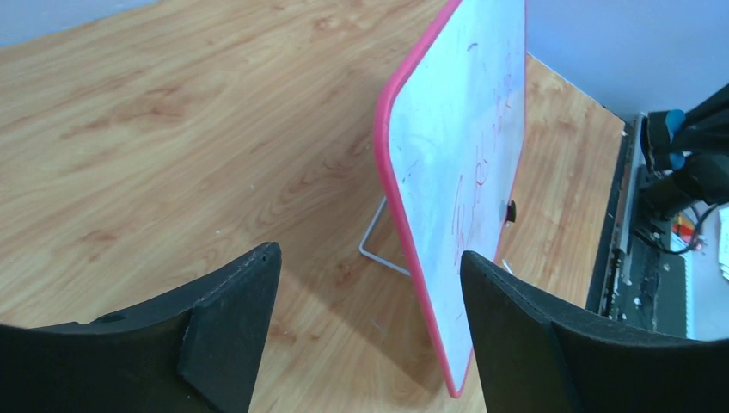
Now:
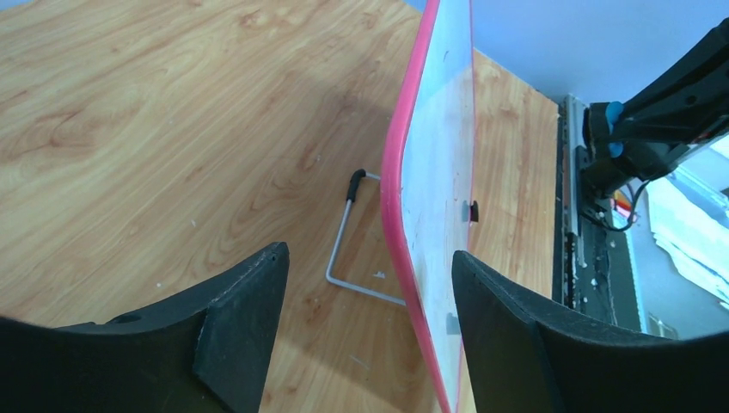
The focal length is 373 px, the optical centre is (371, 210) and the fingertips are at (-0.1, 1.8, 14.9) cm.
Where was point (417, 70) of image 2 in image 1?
[422, 44]
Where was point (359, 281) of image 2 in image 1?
[389, 258]
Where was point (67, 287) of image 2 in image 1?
[150, 222]
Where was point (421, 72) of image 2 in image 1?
[425, 46]
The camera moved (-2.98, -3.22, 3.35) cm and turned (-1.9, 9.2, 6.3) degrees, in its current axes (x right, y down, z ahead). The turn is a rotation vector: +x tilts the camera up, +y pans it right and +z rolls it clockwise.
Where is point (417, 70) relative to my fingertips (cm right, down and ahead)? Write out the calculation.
In image 1: (422, 44)
Lens distortion: small
Without the rotation = (422, 44) rotated by (1.9, -9.2, -6.3) degrees = (343, 28)
Disparity in x = 343 - 417 = -74 px
Pixels from centre = 343 - 371 = -28 px
Depth = (focal length * move right - pixels from centre * move ahead) / disparity = (373 * (-2.98) - (-28) * 3.35) / (-74) = (-1111.54 - (-93.8)) / (-74) = -1017.74 / (-74) = 13.8 cm
Right of the camera = (x - centre x) * depth / focal length = (417 - 371) * 13.8 / 373 = 1.7 cm
Down from the camera = (y - centre y) * depth / focal length = (70 - 210) * 13.8 / 373 = -5.2 cm
Offset = (right, down, depth) - fingertips = (1.7, -5.2, 13.8) - (-0.1, 1.8, 14.9) = (1.8, -7.0, -1.1) cm
Would closing now pinch that exact spot? no
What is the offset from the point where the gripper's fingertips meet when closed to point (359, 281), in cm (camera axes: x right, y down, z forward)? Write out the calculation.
In image 1: (389, 258)
Lens distortion: small
Without the rotation = (389, 258) rotated by (1.9, -9.2, -6.3) degrees = (334, 247)
Disparity in y = 247 - 281 = -34 px
Pixels from centre = 247 - 210 = 37 px
Depth = (focal length * move down - pixels from centre * move ahead) / disparity = (373 * (-3.22) - 37 * 3.35) / (-34) = (-1201.06 - 123.95) / (-34) = -1325.01 / (-34) = 39.0 cm
Right of the camera = (x - centre x) * depth / focal length = (359 - 371) * 39.0 / 373 = -1.3 cm
Down from the camera = (y - centre y) * depth / focal length = (281 - 210) * 39.0 / 373 = 7.4 cm
Offset = (right, down, depth) - fingertips = (-1.3, 7.4, 39.0) - (-0.1, 1.8, 14.9) = (-1.2, 5.6, 24.1) cm
Would closing now pinch that exact spot? no
